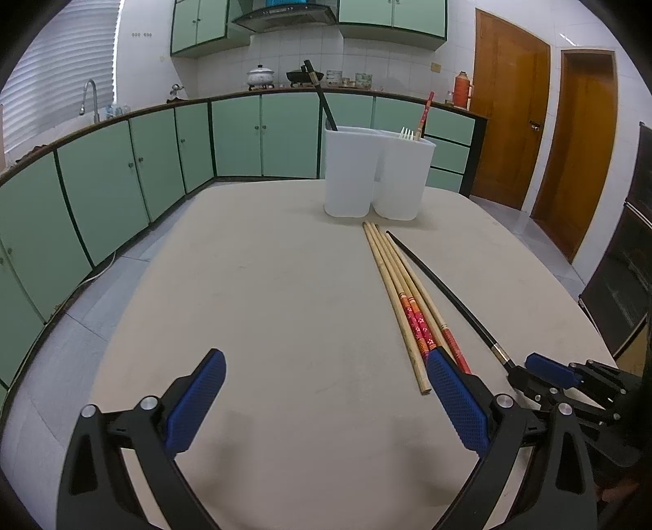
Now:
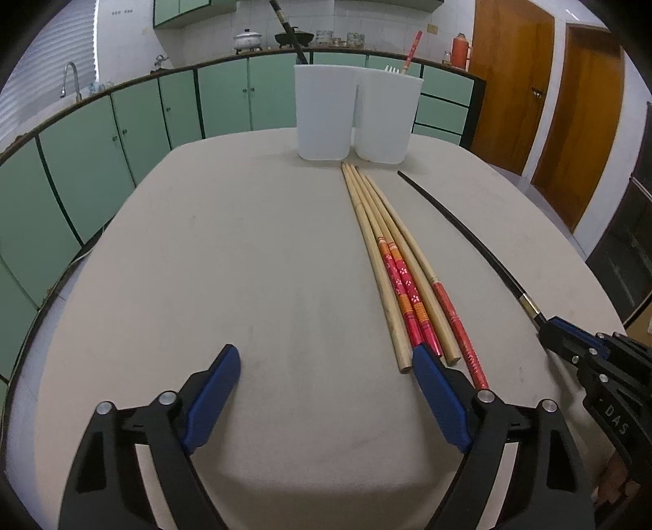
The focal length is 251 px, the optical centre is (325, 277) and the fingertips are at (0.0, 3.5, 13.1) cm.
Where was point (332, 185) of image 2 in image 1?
[356, 243]
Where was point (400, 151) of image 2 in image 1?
[413, 209]
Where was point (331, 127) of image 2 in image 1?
[355, 189]
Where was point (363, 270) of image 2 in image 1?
[388, 319]
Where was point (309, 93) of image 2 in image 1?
[339, 158]
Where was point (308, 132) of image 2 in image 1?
[336, 192]
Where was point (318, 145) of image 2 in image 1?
[343, 204]
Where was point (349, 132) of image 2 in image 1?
[370, 192]
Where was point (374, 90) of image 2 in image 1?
[394, 156]
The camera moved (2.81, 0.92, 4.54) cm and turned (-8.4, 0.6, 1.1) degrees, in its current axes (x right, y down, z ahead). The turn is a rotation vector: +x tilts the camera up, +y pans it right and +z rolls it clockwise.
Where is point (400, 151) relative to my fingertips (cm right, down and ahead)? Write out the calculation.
Same point in image 1: (413, 209)
Lens distortion: too large to triangulate
Depth ≈ 28.1 cm
Right of the camera ≈ 9.6 cm
Down from the camera ≈ -16.0 cm
Offset = (right, down, depth) - fingertips = (9.6, -16.0, 28.1) - (0.0, 3.5, 13.1) = (9.6, -19.5, 15.0) cm
Between the fingers? no
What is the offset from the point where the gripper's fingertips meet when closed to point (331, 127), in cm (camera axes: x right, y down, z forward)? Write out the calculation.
Same point in image 1: (355, 189)
Lens distortion: too large to triangulate
Depth ≈ 25.2 cm
Right of the camera ≈ 0.6 cm
Down from the camera ≈ -17.3 cm
Offset = (right, down, depth) - fingertips = (0.6, -17.3, 25.2) - (0.0, 3.5, 13.1) = (0.6, -20.8, 12.1) cm
Between the fingers? no
